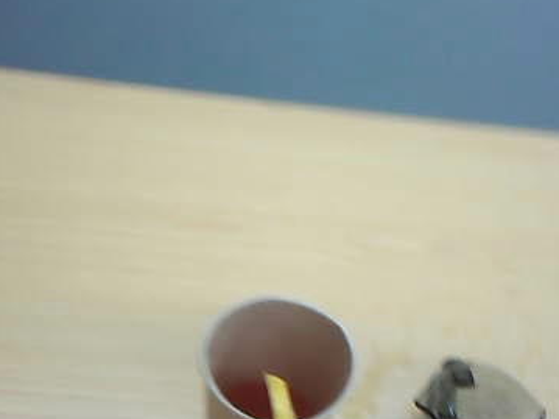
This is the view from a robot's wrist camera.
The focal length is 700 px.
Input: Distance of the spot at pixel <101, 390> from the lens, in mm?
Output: 403 millimetres.
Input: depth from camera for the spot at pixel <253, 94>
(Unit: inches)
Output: 27.0 inches.
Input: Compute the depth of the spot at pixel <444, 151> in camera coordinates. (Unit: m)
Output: 0.657 metres.
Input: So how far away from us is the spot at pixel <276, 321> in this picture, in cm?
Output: 35.7 centimetres.
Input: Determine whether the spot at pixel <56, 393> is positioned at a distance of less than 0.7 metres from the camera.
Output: Yes.
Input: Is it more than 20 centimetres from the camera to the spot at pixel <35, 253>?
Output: Yes.
